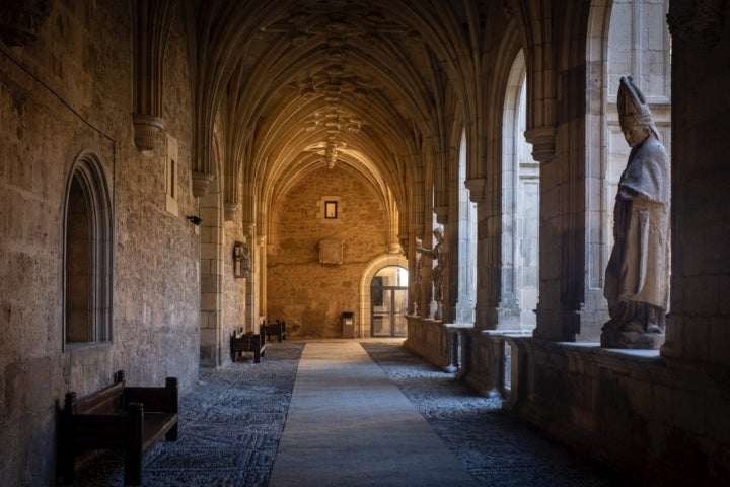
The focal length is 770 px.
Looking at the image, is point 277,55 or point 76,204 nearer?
point 76,204

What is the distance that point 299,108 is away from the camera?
1833 centimetres

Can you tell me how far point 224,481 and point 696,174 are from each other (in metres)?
3.25

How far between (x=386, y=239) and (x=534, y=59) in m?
18.4

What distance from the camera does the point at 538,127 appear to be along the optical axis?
6.62 m

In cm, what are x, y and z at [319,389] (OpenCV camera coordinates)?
(-56, 180, 945)

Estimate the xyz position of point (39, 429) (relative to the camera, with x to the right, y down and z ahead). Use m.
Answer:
(-1.83, 1.05, 4.30)

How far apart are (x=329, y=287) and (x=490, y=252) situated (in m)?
16.0

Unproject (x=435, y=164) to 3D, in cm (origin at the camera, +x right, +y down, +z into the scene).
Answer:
(124, -138, 1342)

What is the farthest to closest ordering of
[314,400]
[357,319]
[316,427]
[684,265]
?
1. [357,319]
2. [314,400]
3. [316,427]
4. [684,265]

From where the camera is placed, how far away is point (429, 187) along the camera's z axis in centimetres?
1581

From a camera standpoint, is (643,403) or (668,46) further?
(668,46)

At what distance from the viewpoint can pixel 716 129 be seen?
3803mm

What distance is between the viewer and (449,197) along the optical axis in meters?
12.8

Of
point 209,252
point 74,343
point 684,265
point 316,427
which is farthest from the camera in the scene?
point 209,252

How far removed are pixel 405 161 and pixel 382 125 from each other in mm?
1074

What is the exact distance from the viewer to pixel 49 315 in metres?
4.56

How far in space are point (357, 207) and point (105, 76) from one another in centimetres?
1987

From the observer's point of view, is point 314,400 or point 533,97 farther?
point 314,400

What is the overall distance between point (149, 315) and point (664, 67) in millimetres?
5157

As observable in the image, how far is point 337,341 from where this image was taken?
21938 millimetres

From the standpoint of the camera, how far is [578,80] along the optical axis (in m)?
6.29

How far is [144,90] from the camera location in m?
6.82
